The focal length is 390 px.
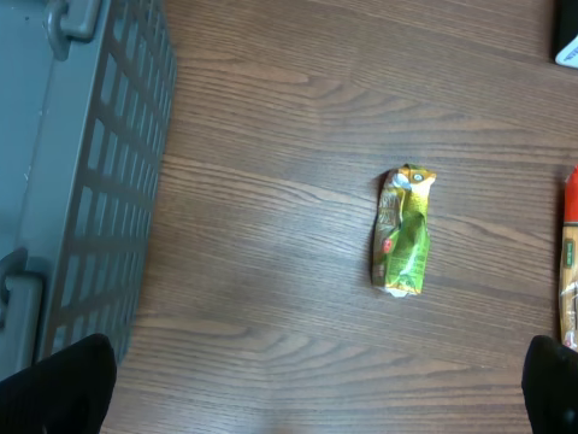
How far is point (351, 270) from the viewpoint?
42.5 centimetres

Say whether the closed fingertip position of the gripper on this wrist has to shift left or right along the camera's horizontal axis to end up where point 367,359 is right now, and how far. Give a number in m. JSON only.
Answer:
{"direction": "right", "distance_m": 0.081}

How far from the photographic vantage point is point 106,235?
0.254 metres

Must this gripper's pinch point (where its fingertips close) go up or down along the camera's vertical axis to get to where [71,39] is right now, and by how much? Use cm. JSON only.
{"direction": "up", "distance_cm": 11.6}

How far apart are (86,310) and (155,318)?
18.5 centimetres

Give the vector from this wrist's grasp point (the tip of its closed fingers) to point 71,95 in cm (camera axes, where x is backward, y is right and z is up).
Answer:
(-9.1, -10.5, 9.0)

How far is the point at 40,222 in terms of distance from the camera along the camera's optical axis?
0.181m

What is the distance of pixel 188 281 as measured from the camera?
41.8 cm

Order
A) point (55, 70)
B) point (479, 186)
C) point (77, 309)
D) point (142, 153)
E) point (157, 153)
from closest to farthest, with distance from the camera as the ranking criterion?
point (55, 70) → point (77, 309) → point (142, 153) → point (157, 153) → point (479, 186)

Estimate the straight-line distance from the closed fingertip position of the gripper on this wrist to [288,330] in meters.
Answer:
0.335

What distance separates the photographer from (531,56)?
455mm

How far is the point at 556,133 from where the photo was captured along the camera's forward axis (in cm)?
44.8

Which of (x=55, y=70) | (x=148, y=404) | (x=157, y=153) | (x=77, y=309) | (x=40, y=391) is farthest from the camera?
(x=148, y=404)

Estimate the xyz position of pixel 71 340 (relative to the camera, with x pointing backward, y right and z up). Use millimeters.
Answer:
(-216, -116, -66)

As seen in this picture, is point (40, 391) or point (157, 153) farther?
point (157, 153)

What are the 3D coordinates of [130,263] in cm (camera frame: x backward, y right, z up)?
(-33.8, -13.3, -3.9)

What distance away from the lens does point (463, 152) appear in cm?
44.1

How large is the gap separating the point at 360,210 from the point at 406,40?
0.209m

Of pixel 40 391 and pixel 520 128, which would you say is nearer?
pixel 40 391

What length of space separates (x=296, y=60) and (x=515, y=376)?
1.427 feet

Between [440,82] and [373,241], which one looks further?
[440,82]

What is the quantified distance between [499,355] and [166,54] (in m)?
0.464

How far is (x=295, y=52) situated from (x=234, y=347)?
1.085 feet

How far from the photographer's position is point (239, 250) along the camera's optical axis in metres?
0.423

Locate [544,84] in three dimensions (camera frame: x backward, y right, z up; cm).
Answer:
(-45.2, 31.1, 16.0)

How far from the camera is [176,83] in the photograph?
1.416 feet

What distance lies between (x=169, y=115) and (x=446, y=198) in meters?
0.316
